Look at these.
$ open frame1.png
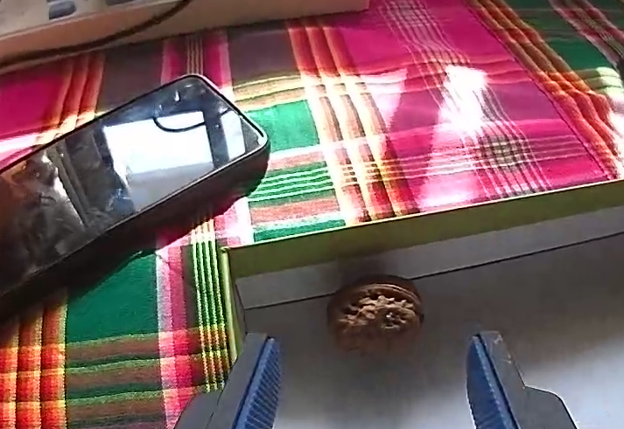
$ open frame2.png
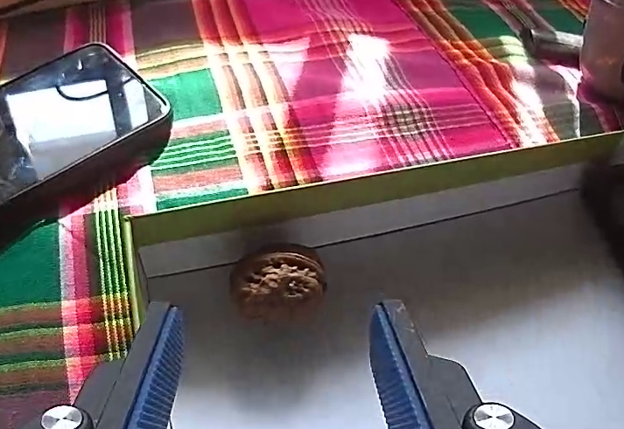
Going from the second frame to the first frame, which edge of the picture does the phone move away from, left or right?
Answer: Left
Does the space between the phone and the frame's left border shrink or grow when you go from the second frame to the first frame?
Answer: Grow
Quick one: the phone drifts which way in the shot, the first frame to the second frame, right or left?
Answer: Left
